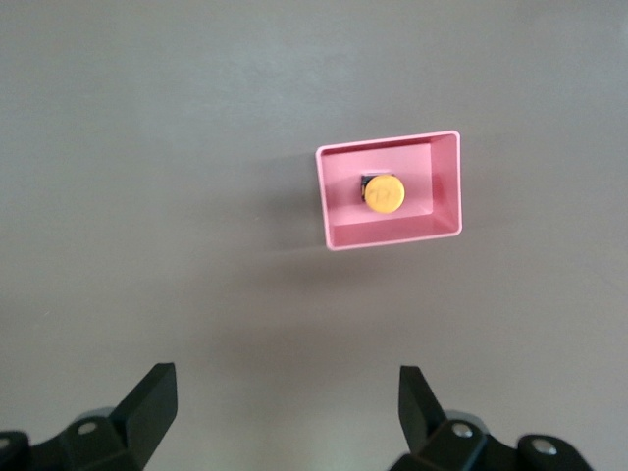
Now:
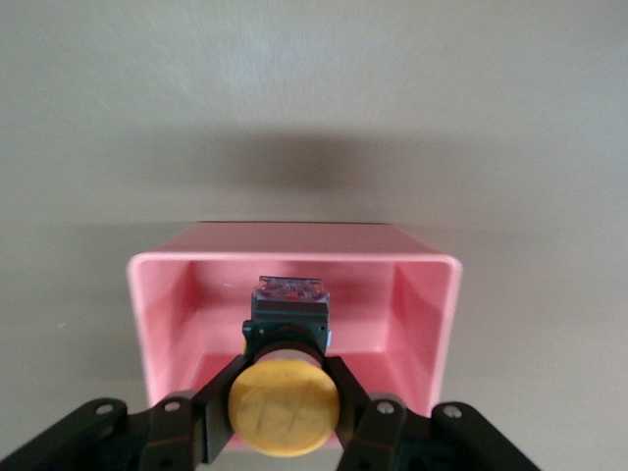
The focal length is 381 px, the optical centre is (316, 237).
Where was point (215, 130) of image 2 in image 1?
[331, 101]
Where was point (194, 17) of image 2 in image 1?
[319, 48]
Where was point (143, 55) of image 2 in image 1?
[296, 70]
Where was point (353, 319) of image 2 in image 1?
[412, 196]
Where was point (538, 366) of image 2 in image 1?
[527, 216]
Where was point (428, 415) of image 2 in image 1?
on the gripper
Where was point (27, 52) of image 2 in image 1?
[245, 77]
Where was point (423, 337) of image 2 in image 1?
[450, 183]
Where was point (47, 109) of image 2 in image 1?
[253, 102]
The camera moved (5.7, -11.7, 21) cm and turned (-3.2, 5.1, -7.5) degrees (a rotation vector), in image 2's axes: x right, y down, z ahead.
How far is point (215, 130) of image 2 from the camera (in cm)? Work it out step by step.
Same point in image 1: (331, 101)
Lens distortion: small
Corrected for the turn = (331, 101) rotated by (3.2, -5.1, 7.5) degrees = (317, 78)
Parallax in x = 317 − 215 = 102 px
Pixels from centre = 317 − 316 = 1 px
Depth = (focal length × move right − pixels from centre × move ahead) ÷ parallax = (381 × 5.7 − 1 × 21) ÷ 102 = (2171.7 − 21) ÷ 102 = 2150.7 ÷ 102 = 21.1 cm
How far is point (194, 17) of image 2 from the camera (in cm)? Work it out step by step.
Same point in image 1: (319, 48)
Lens distortion: small
Corrected for the turn = (319, 48) rotated by (3.2, -5.1, 7.5) degrees = (312, 21)
Parallax in x = 312 − 194 = 118 px
Pixels from centre = 312 − 316 = -4 px
Depth = (focal length × move right − pixels from centre × move ahead) ÷ parallax = (381 × 5.7 − (-4) × 21) ÷ 118 = (2171.7 − (-84)) ÷ 118 = 2255.7 ÷ 118 = 19.1 cm
